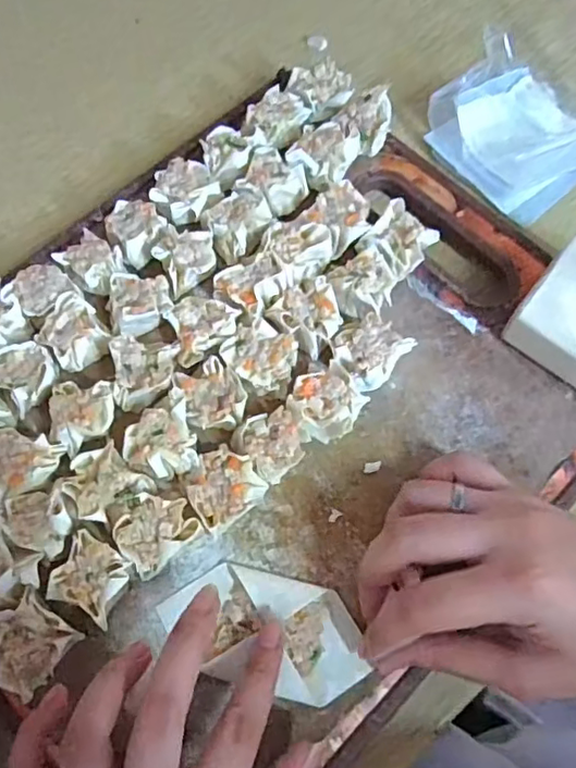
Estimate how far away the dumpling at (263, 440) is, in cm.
30.7
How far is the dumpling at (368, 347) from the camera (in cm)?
32.4
